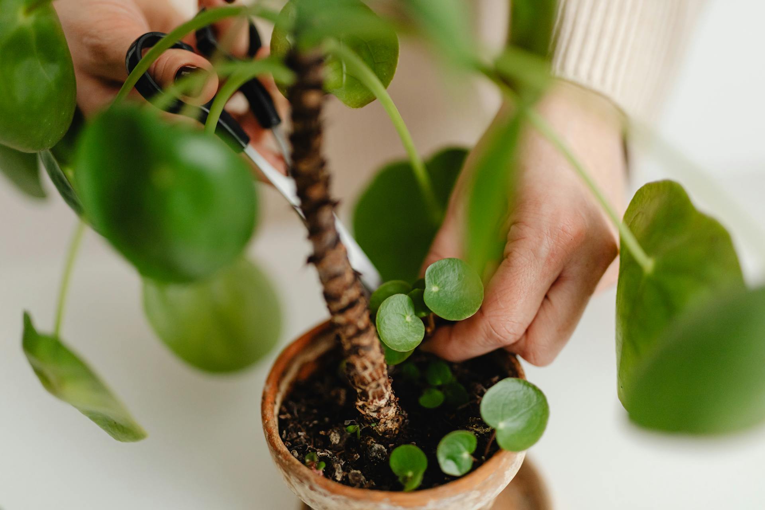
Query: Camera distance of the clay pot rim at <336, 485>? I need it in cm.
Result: 30.5
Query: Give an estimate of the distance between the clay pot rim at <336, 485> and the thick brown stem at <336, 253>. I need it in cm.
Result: 8.8
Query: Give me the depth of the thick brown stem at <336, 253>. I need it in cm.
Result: 28.0
